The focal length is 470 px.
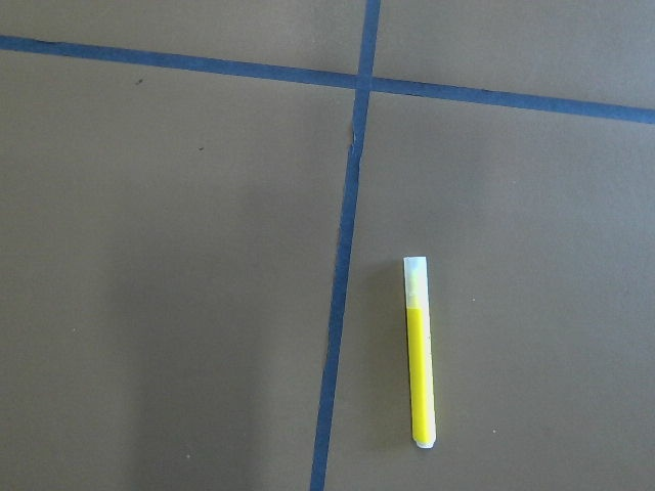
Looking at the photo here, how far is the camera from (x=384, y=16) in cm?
34.0

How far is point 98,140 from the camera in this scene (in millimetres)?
337

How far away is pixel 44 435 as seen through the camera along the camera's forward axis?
33.5cm

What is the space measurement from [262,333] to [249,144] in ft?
0.445

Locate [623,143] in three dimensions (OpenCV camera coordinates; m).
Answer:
(0.213, -0.073, 0.341)

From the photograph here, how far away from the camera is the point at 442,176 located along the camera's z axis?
0.339m

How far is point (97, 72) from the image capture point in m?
0.338

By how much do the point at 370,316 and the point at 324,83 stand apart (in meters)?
0.170

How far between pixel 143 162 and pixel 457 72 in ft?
0.768

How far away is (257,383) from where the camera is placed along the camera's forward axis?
0.337 metres

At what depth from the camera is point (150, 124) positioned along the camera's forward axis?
33.8 centimetres

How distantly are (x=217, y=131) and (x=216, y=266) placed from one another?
0.317 feet

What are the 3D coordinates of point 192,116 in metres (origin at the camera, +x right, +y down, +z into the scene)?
(-0.097, -0.091, 0.338)

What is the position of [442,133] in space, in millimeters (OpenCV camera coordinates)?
(82, -79, 339)

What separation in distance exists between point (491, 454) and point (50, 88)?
0.410 metres

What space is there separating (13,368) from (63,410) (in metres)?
0.047

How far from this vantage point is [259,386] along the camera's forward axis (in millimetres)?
337

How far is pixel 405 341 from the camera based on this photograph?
13.32 inches
